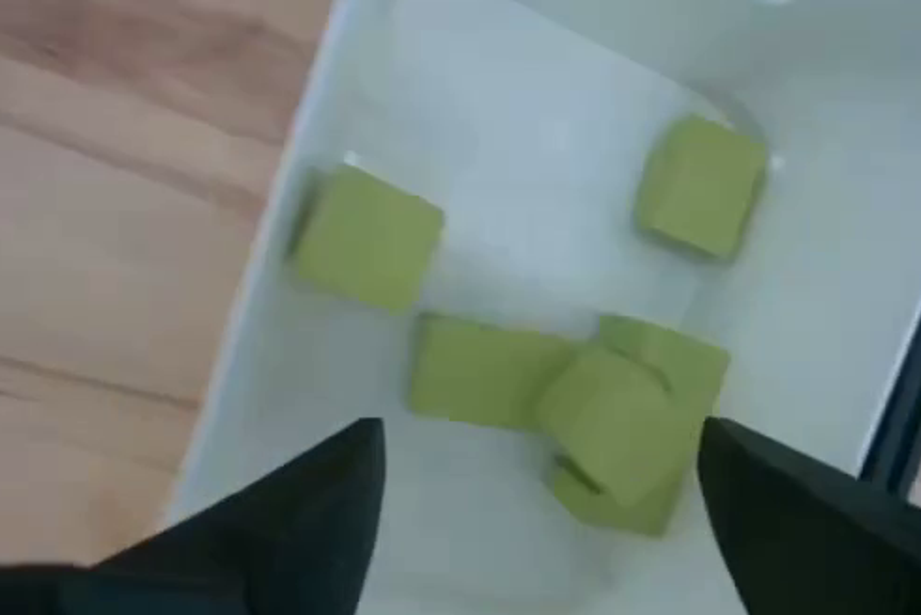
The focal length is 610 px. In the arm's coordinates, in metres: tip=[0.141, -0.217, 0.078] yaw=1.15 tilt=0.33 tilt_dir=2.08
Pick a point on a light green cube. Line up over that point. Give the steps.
Light green cube: pixel (373, 228)
Going straight down, the gripper lands at: (474, 384)
Error right in the image: about -0.029 m
Error up in the image: about 0.044 m
Image right, in the arm's axes = (cos(yaw), sin(yaw)) = (cos(1.15), sin(1.15)) = (0.408, 0.913)
Image up, in the arm's axes = (-sin(yaw), cos(yaw)) = (-0.913, 0.408)
Move = error right * image right + error up * image up = -0.029 * (0.408, 0.913) + 0.044 * (-0.913, 0.408) = (-0.052, -0.009) m
Target = tip + move = (0.141, -0.217) + (-0.052, -0.009) = (0.089, -0.226) m
Distance to move = sqrt((-0.052)^2 + (-0.009)^2) = 0.053 m
Lined up to begin with (within 0.02 m)? 0.053 >= 0.02, so no
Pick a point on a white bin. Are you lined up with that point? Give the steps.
White bin: pixel (502, 102)
Going straight down, the gripper lands at: (474, 384)
Error right in the image: about 0.011 m
Error up in the image: about 0.084 m
Image right, in the arm's axes = (cos(yaw), sin(yaw)) = (cos(1.15), sin(1.15)) = (0.408, 0.913)
Image up, in the arm's axes = (-sin(yaw), cos(yaw)) = (-0.913, 0.408)
Move = error right * image right + error up * image up = 0.011 * (0.408, 0.913) + 0.084 * (-0.913, 0.408) = (-0.072, 0.044) m
Target = tip + move = (0.141, -0.217) + (-0.072, 0.044) = (0.069, -0.173) m
Distance to move = sqrt((-0.072)^2 + 0.044^2) = 0.084 m
Lined up (within 0.02 m)? 0.084 >= 0.02, so no
